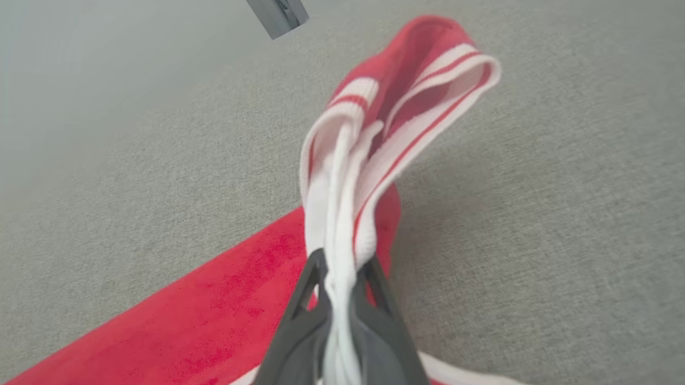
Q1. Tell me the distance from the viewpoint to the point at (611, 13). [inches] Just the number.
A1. 7.5

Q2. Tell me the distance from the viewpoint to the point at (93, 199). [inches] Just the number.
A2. 12.1

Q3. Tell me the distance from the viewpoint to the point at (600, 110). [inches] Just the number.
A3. 6.3

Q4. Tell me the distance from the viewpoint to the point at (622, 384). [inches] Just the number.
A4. 4.2

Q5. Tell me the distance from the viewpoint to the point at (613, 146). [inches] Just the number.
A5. 5.8

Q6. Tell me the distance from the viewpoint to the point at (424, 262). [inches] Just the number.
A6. 5.9

